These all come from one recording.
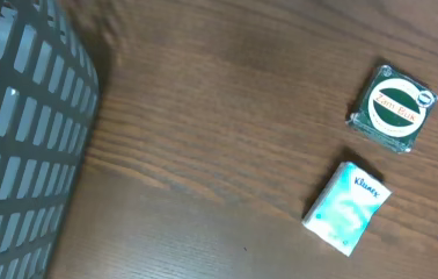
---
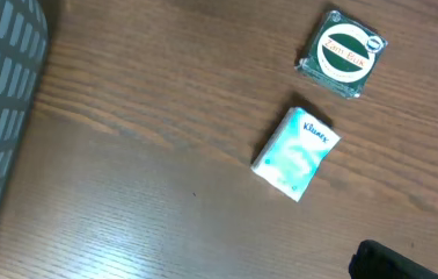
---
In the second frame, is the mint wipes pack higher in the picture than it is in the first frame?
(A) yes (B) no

A

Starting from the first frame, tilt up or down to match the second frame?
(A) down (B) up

A

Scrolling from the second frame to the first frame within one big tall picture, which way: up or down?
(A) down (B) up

B

